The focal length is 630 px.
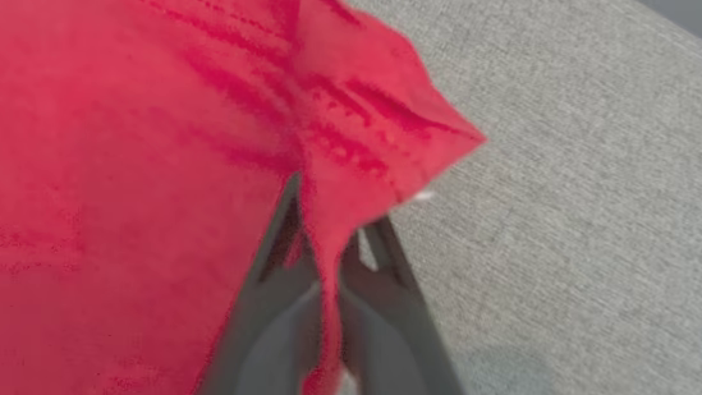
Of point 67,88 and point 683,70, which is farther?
point 683,70

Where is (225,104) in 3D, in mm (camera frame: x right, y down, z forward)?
(-34, -25, 169)

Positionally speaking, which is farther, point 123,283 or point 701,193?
point 701,193

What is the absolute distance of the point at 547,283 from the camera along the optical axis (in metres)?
0.191

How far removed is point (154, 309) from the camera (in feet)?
0.524

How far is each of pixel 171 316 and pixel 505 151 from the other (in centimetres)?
10.6

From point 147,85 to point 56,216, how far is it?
0.042 m

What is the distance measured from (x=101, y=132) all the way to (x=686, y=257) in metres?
0.177

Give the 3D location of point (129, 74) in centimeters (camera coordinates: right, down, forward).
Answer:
(-6.0, -3.3, 16.5)

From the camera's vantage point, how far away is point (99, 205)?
162 mm

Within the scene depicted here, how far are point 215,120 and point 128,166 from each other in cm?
2.6

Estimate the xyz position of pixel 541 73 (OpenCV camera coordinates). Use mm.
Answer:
(60, -39, 199)

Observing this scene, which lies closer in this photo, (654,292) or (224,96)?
(224,96)

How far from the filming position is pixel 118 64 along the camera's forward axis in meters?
0.165

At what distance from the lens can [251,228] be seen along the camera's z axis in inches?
6.53

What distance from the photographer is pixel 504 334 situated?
187 mm

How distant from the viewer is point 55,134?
0.160m

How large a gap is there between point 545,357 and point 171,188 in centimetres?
11.5

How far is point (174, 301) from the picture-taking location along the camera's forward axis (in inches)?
6.32

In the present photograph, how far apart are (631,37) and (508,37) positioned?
4.2cm

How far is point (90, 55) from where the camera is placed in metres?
0.163
